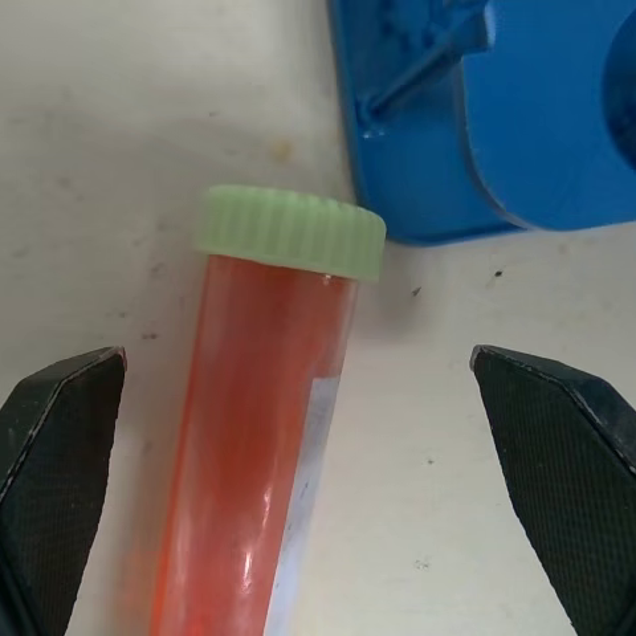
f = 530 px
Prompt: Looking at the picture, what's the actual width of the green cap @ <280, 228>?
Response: 1.3 centimetres

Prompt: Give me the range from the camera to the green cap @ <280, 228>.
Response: 9.1 centimetres

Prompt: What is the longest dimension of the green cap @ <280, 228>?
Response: 3.4 centimetres

